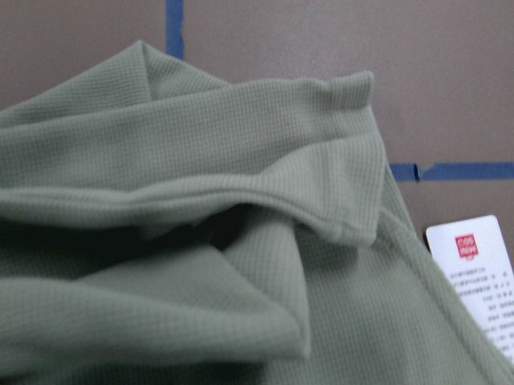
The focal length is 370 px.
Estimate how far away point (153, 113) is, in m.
0.184
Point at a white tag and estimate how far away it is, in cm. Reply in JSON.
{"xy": [468, 250], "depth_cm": 18.7}
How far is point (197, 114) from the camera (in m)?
0.185
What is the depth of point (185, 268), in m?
0.139
